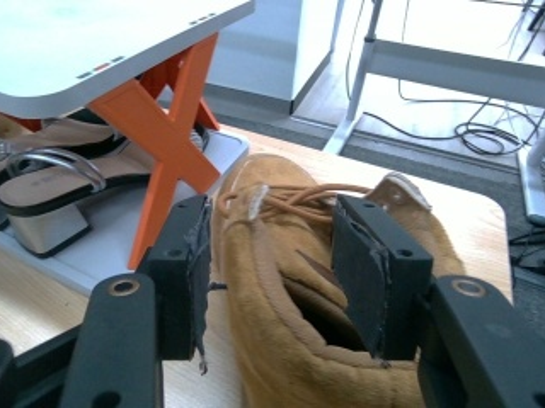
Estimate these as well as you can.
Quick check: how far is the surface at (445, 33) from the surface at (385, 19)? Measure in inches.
12.5 in
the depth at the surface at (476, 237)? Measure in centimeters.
37.2 cm
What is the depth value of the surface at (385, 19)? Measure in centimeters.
164.7 cm
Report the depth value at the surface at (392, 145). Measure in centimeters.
167.9 cm
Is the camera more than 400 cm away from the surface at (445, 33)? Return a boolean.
False
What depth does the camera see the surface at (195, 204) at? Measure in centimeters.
9.7 cm
